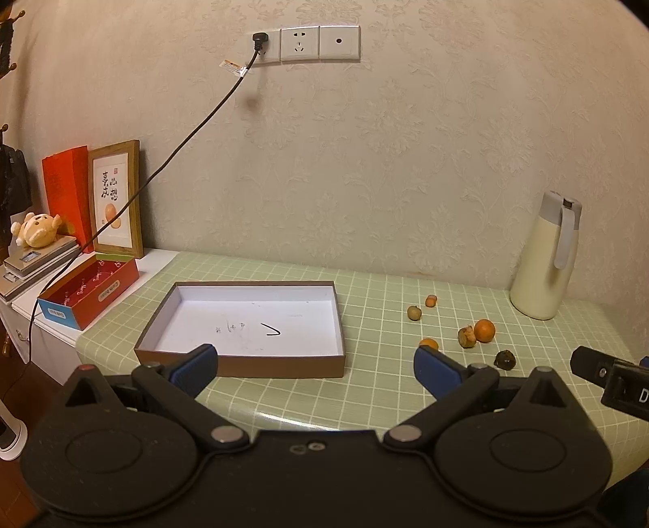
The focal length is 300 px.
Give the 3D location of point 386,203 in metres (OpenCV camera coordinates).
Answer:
(0.152, -0.160, 0.650)

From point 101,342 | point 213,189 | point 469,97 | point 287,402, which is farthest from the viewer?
point 213,189

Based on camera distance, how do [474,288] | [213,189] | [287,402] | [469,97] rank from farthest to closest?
[213,189] > [474,288] > [469,97] > [287,402]

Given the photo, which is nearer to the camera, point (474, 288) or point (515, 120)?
point (515, 120)

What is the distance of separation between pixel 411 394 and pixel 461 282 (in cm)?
39.8

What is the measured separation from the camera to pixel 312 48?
0.513 m

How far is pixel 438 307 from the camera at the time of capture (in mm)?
589

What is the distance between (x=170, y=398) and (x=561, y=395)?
118 mm

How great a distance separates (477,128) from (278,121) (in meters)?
0.436

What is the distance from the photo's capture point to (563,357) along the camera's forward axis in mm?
428

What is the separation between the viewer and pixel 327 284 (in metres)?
0.586

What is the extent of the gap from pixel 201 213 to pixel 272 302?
35.5 cm

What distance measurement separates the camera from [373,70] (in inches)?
20.41

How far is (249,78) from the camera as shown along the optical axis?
57.4 cm

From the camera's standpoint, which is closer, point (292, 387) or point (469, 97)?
point (292, 387)

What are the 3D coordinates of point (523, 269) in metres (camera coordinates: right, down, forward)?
(0.445, -0.012, 0.550)

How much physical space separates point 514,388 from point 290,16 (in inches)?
29.24

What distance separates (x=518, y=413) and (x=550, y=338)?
60.5 cm

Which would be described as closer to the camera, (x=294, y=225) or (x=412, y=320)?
(x=412, y=320)

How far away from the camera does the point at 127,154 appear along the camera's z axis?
2.207 ft

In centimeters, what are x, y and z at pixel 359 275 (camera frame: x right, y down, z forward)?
(9.6, 0.1, 69.6)

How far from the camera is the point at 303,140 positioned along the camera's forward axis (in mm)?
623

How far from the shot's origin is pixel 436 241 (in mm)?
661
